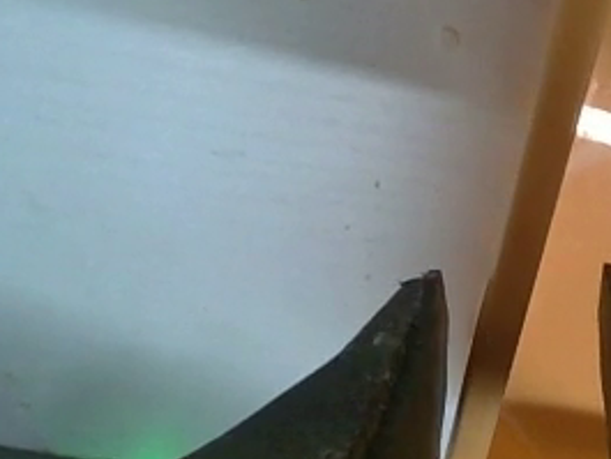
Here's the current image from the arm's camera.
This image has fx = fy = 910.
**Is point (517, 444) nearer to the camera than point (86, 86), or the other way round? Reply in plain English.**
Should be point (86, 86).

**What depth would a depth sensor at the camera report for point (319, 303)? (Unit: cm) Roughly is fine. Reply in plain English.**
The depth is 21 cm.

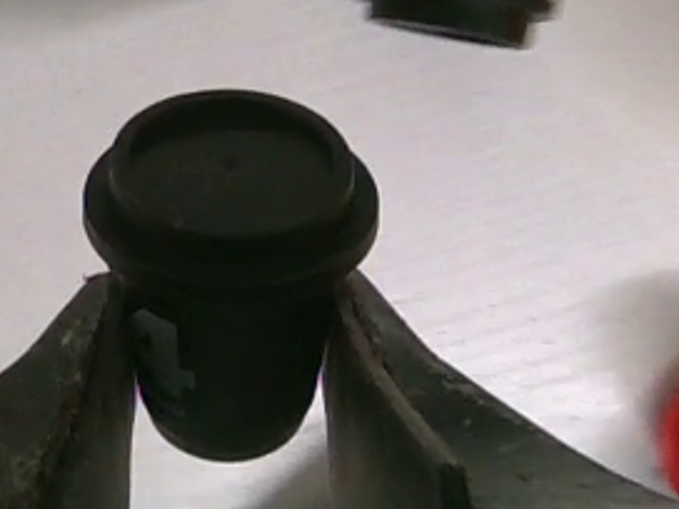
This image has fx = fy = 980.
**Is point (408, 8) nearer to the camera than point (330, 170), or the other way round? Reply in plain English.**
Should be point (330, 170).

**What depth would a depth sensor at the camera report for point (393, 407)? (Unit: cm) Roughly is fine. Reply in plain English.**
The depth is 10 cm.

